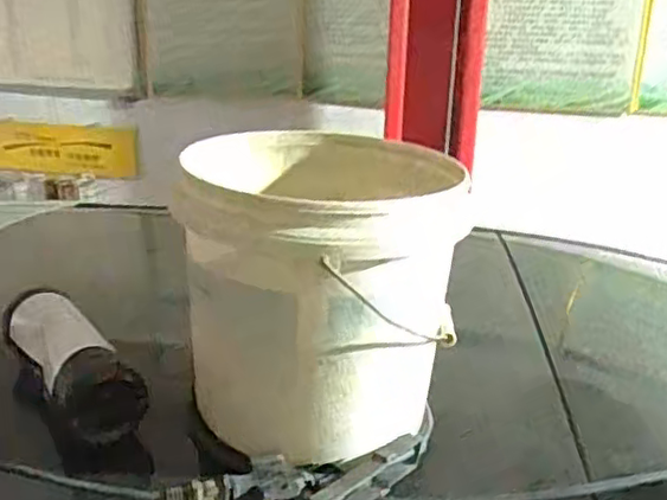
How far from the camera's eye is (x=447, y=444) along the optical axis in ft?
6.48

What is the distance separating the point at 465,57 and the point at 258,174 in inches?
82.80

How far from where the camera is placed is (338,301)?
23.56 inches

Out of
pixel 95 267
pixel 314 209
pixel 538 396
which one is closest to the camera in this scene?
pixel 314 209

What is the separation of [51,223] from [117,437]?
3.293ft

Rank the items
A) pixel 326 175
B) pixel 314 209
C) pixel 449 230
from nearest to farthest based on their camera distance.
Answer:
pixel 314 209, pixel 449 230, pixel 326 175

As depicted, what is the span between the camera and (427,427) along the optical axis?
719mm

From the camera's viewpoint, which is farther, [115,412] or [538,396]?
[538,396]

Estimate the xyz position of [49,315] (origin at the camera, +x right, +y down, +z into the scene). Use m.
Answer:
(-0.303, 0.070, 0.789)

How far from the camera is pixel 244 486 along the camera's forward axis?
60.5cm

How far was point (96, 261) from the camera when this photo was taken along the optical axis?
63.52 inches

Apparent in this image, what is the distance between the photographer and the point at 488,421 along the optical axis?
6.382 ft

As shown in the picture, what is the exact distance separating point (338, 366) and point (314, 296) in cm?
6.4

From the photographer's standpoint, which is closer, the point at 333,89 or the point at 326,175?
the point at 326,175

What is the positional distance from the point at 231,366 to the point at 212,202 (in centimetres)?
22.9

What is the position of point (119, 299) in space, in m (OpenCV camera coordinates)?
(-0.472, 0.108, 1.634)

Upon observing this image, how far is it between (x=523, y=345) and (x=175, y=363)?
1.22 meters

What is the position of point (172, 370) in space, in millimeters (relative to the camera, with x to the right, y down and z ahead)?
(-170, 127, 782)

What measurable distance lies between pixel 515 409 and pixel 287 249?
1.52m

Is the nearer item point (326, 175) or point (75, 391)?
point (75, 391)

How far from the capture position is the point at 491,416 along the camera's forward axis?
6.375 ft

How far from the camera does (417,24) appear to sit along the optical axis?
2.57 meters

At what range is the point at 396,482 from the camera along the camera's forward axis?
2.184 ft
